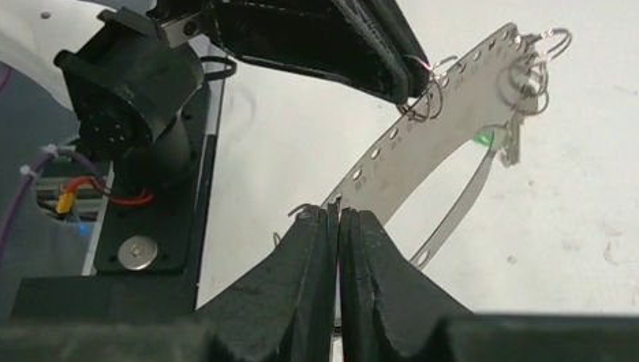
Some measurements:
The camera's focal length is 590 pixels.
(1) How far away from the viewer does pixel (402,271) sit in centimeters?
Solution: 10.2 cm
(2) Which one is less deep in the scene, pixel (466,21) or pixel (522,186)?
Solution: pixel (522,186)
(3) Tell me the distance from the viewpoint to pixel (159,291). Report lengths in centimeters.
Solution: 45.3 cm
